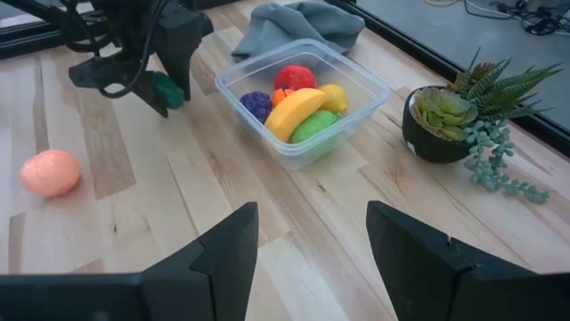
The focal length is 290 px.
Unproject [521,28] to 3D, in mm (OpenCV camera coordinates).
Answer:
(1909, -1079, 2323)

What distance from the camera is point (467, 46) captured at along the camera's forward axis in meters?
2.176

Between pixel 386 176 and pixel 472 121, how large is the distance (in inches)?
4.33

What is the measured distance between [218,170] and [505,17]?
123.18 inches

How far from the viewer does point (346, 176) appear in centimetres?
35.4

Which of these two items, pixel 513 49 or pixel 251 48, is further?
pixel 513 49

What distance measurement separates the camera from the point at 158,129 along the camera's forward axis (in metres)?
0.406

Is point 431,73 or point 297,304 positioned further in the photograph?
point 431,73

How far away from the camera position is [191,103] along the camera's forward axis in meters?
0.441

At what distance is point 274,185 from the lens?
347 millimetres

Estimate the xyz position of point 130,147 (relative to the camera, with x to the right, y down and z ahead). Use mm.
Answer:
(-209, -20, 386)

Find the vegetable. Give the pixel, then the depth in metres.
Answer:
[167, 89], 0.373 metres

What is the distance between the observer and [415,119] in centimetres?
32.7

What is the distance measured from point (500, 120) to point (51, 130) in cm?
57.5

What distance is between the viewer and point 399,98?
0.444 meters

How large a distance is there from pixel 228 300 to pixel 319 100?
29.3cm

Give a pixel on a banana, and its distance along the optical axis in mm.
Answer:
(296,110), 333 mm

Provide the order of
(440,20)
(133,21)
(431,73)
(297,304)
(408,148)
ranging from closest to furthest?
(297,304) → (133,21) → (408,148) → (431,73) → (440,20)

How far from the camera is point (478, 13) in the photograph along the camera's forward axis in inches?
98.23
